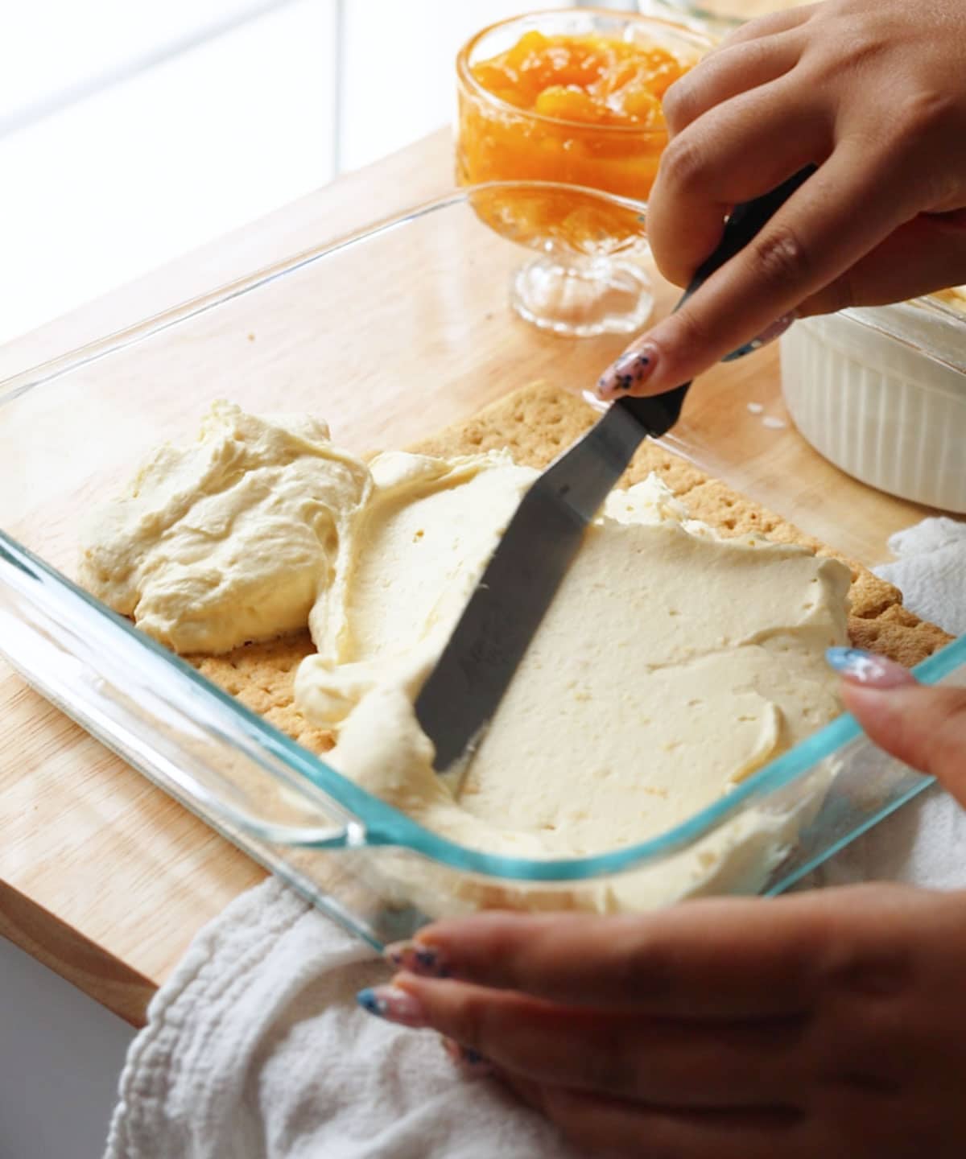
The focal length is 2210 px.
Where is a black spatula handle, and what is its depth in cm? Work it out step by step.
Position in the image: (724, 253)
Opposite edges: (642, 424), (807, 165)
Span in pixels = √((807 − 642)² + (424 − 165)²) = 307 px
Actual span ≈ 8.4 cm
Depth = focal length × actual span ÷ span in pixels = 2210 × 8.4 ÷ 307 = 60.5 cm
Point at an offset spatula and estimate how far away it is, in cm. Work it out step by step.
Position in the image: (550, 538)
Opposite edges: (434, 765), (810, 167)
Span in pixels = √((810 − 434)² + (765 − 167)²) = 706 px
Actual span ≈ 18.8 cm
Depth = focal length × actual span ÷ span in pixels = 2210 × 18.8 ÷ 706 = 58.8 cm
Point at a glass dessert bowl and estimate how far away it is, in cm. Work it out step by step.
Position in the image: (573, 140)
Opposite edges: (568, 8), (578, 335)
Span in pixels = √((578 − 568)² + (335 − 8)²) = 327 px
Actual span ≈ 11.2 cm
Depth = focal length × actual span ÷ span in pixels = 2210 × 11.2 ÷ 327 = 75.7 cm
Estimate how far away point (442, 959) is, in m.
0.489
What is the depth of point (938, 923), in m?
0.489
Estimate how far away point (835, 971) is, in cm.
48.6
